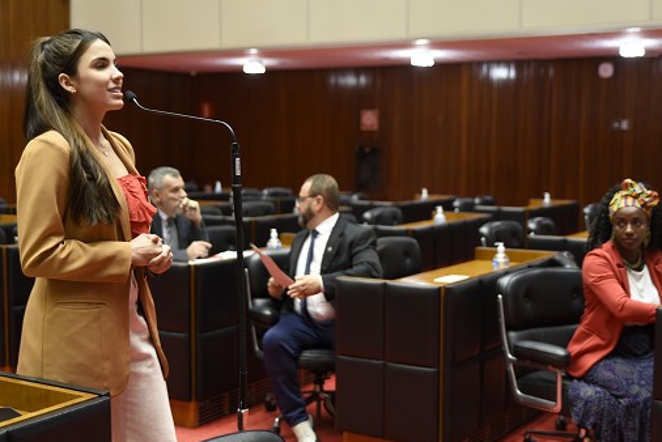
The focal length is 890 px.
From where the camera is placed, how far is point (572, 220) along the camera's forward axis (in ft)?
34.0

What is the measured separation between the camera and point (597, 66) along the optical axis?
12.8 m

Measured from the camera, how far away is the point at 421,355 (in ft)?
13.4

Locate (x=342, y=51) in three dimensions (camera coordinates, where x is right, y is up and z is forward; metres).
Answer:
(0.15, 2.36, 12.45)

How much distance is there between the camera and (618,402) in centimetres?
372

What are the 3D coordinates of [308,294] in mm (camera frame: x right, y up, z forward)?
(-115, -370, 4472)

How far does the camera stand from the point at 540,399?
3.96 m

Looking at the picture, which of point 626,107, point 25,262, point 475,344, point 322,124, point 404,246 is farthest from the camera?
point 322,124

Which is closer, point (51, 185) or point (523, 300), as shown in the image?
point (51, 185)

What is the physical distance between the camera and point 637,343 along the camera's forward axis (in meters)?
3.89

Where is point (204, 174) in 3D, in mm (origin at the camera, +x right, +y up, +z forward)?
(-2392, 880, 16943)

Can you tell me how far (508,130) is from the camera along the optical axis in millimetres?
13679

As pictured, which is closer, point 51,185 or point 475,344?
point 51,185

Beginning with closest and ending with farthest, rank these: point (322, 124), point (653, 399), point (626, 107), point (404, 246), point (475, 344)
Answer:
point (653, 399), point (475, 344), point (404, 246), point (626, 107), point (322, 124)

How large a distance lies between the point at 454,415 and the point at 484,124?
10.2m

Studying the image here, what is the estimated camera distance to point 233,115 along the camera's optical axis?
1648 centimetres

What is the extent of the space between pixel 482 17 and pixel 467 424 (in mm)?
7126

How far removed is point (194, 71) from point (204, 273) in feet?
39.4

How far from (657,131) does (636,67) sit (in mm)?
948

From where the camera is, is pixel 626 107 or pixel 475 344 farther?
pixel 626 107

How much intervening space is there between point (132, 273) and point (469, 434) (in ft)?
8.30

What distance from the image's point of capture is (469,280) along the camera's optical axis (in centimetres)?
422

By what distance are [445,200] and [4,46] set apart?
283 inches
